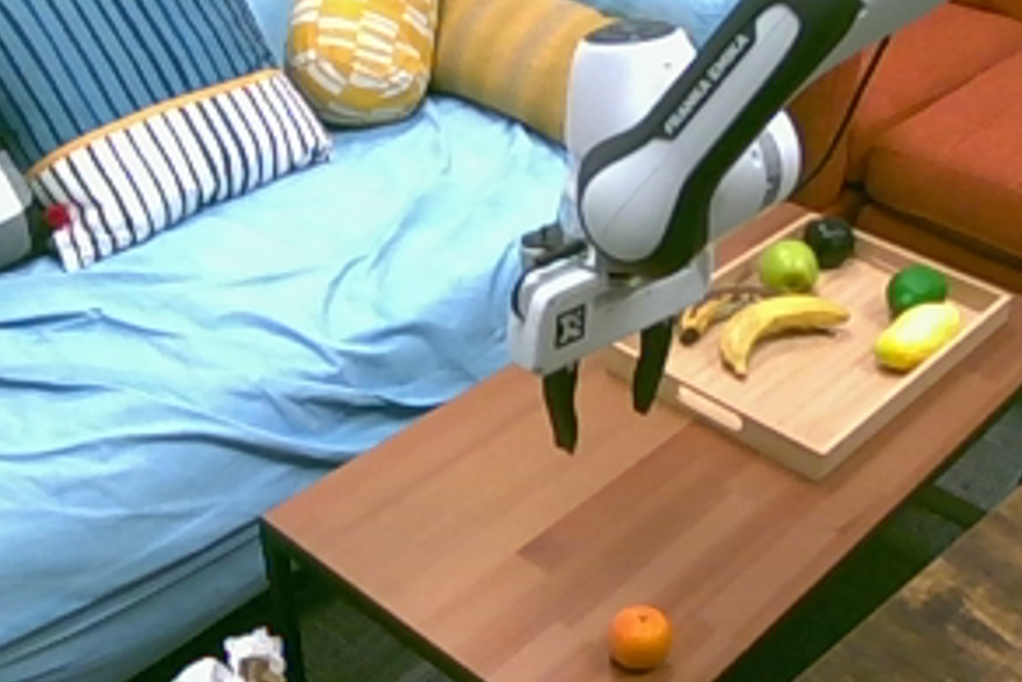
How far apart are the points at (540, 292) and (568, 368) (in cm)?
8.6
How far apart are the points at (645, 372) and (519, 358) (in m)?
0.157
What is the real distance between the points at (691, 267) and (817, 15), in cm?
36.8
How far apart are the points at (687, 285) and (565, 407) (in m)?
0.144
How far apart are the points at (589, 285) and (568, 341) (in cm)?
4.7
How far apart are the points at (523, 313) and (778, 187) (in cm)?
21.2
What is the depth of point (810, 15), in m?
0.792
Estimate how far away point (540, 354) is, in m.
1.052
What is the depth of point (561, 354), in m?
1.069
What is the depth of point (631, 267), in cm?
91.8
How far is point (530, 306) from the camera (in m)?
1.039
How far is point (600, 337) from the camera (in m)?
1.092
